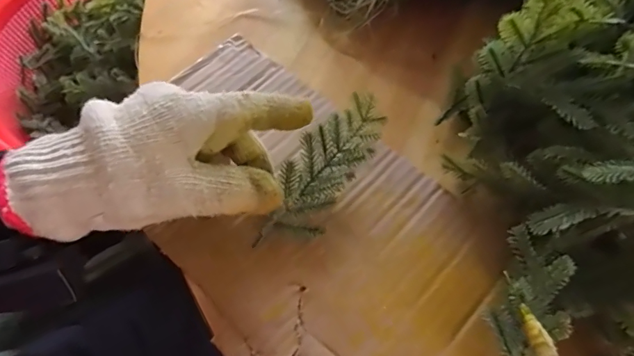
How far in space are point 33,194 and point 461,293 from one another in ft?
0.843

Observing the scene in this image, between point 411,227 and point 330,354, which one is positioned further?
point 411,227

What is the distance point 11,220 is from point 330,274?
0.184 m

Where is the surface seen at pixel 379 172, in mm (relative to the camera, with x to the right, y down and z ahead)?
(47, -4, 324)

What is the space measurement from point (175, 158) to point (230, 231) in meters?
0.082

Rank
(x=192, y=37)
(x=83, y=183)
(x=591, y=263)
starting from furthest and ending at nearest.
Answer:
(x=192, y=37), (x=591, y=263), (x=83, y=183)

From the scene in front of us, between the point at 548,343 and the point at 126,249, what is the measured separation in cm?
51.2

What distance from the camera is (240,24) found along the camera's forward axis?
40.0cm

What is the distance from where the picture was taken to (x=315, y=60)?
378mm

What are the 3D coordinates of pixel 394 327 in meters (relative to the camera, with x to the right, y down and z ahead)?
(0.049, 0.094, 0.272)

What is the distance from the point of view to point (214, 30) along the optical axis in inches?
15.61

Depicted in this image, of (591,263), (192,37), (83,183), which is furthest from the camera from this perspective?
(192,37)

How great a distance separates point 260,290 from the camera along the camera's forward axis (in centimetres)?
28.7

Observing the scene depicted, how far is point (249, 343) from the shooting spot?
0.891ft

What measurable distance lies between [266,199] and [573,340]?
0.675 ft

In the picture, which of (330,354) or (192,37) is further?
(192,37)

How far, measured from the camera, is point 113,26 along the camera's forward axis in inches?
23.36

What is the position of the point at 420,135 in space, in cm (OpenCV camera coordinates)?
(8.3, -3.4, 34.9)

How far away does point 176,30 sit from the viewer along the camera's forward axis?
0.399m

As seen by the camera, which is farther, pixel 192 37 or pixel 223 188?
pixel 192 37

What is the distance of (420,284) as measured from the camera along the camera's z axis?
28.4cm

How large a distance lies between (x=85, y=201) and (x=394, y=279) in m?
0.191

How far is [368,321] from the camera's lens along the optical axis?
27.4 cm
